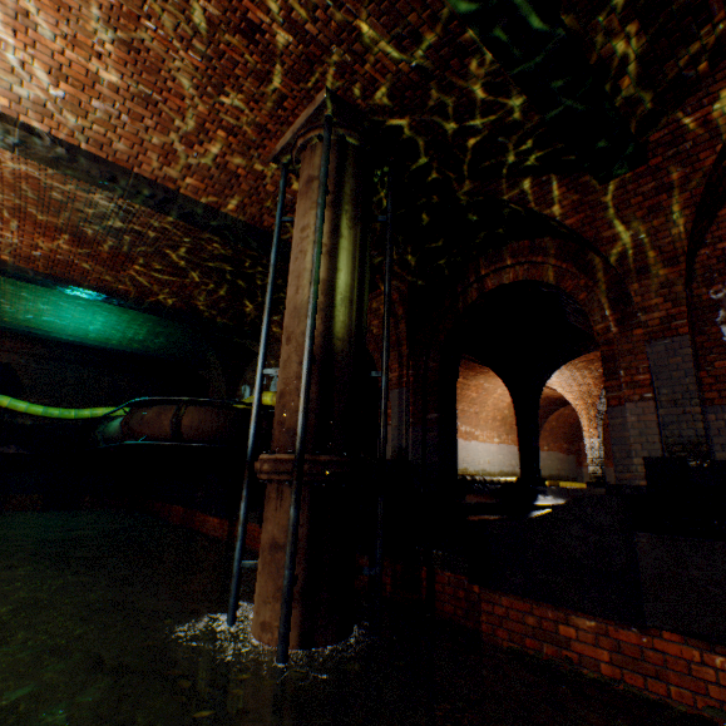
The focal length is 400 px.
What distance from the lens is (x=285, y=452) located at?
420cm

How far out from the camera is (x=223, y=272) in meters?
9.41

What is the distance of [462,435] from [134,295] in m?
13.6

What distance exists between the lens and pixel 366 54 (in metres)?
4.27

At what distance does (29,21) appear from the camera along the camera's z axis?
423cm

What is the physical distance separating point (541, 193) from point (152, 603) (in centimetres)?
1472

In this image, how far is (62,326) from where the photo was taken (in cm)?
1296

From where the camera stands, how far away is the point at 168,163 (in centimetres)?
580

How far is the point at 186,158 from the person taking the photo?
575 cm

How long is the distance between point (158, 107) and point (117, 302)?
649 centimetres

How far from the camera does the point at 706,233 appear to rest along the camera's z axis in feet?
17.2

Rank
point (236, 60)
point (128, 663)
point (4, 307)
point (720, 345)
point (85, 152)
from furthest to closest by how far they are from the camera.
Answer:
point (4, 307)
point (128, 663)
point (85, 152)
point (720, 345)
point (236, 60)

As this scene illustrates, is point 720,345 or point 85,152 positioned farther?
point 85,152

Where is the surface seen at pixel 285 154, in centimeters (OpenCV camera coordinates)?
(-109, -292, 567)

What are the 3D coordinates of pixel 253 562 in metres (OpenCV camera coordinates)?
(-1.17, 2.15, 4.34)

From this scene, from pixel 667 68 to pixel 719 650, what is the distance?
5.31m

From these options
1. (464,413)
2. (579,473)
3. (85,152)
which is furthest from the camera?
(579,473)

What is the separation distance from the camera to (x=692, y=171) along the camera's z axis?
478 cm

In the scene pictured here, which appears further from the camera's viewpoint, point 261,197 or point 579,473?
point 579,473

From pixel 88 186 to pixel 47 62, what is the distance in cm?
207

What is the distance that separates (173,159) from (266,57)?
2119 mm

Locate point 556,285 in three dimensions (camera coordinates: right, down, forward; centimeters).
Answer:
(331, -132, 678)

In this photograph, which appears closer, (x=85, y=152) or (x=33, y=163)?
(x=85, y=152)
